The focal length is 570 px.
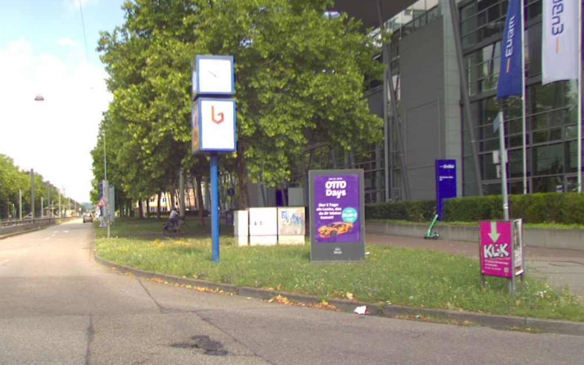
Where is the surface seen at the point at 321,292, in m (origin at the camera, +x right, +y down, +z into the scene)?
(0.49, 1.89, 10.13)

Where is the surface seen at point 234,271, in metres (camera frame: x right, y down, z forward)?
(-1.31, 1.94, 12.76)

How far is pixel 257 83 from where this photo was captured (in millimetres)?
13733

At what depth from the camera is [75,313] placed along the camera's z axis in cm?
843

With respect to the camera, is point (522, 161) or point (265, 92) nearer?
point (265, 92)

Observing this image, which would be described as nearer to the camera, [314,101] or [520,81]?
[314,101]

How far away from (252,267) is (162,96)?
1198cm

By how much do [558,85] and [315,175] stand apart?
10.1 metres

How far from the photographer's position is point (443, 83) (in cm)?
4753

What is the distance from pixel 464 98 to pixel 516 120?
15.7 feet

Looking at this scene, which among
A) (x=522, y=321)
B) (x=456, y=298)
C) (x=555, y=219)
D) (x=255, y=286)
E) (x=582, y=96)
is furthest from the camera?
(x=582, y=96)

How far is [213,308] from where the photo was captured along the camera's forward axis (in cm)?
971

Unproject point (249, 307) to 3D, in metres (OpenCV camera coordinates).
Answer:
(-0.78, 2.18, 10.19)

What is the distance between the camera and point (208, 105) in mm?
22989

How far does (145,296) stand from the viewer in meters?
10.9

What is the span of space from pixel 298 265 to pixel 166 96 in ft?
50.2

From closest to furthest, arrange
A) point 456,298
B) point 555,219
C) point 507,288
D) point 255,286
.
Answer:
1. point 456,298
2. point 507,288
3. point 255,286
4. point 555,219

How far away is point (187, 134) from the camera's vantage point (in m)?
22.8

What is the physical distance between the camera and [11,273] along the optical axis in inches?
628

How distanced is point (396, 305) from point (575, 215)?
14.9 metres

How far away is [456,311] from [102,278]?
31.6 feet

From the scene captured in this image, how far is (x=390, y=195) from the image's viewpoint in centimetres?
1417

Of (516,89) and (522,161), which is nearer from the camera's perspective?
(516,89)
